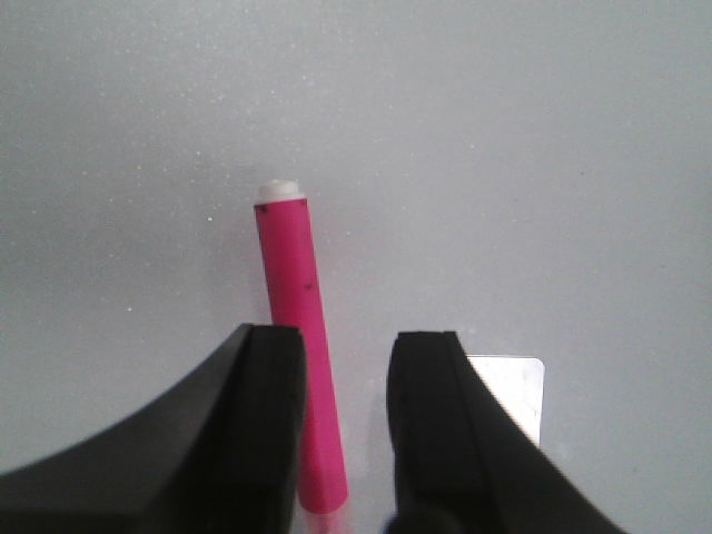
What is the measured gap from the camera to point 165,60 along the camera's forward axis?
166mm

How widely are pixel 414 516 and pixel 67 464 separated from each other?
4.2 centimetres

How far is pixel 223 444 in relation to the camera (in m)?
0.077

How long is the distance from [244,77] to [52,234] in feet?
0.244

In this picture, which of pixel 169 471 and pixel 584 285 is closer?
pixel 169 471

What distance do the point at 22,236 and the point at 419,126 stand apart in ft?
0.413

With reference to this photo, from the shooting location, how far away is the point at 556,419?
0.191m

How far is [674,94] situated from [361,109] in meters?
0.110

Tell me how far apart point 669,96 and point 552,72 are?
43 mm

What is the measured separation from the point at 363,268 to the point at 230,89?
7.0cm

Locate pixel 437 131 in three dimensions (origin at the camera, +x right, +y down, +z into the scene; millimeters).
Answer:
(27, -36, 179)

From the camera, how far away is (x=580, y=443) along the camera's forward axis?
19.2 cm

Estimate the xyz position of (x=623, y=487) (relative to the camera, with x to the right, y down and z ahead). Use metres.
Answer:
(0.095, 0.087, 0.195)

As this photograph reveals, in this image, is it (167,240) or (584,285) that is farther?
(584,285)

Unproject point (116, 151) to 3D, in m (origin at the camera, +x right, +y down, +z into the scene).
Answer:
(-0.072, -0.027, 0.165)

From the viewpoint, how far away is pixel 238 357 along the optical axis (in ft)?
0.323

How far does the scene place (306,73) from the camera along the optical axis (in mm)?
172

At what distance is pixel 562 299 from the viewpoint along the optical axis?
0.189 m

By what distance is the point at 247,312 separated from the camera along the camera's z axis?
17.3 centimetres

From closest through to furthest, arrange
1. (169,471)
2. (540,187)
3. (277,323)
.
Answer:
(169,471) < (277,323) < (540,187)

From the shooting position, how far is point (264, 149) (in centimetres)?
17.1

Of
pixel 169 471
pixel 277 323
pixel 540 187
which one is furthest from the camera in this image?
pixel 540 187
